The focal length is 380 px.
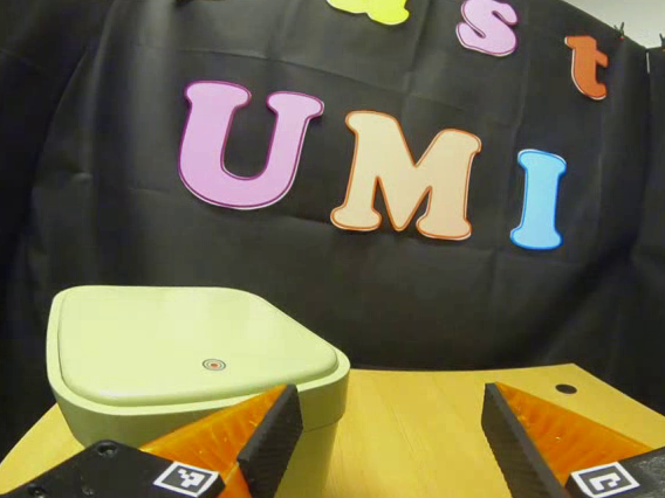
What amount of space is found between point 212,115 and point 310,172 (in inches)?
9.93

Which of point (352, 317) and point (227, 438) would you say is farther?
point (352, 317)

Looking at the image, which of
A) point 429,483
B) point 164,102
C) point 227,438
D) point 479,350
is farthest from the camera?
point 479,350

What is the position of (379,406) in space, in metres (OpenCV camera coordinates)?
(0.070, 0.308, 0.581)

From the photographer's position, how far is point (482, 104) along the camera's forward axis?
755mm

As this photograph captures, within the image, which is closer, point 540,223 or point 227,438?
point 227,438

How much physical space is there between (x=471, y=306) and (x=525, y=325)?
0.520ft

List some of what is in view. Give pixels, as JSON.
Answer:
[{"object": "pale green bin", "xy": [193, 381]}]

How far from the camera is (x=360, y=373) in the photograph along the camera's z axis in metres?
0.69

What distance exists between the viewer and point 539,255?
779 mm

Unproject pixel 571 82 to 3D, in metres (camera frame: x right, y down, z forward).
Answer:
(0.619, -0.503, 0.734)

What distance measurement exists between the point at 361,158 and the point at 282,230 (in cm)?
23.4

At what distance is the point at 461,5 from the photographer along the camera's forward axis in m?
0.70

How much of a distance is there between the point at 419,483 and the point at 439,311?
485mm

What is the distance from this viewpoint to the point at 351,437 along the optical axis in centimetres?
48.9

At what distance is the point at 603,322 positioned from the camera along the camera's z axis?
0.77 meters

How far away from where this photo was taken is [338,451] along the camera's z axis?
455 mm

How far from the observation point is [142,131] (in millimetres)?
680
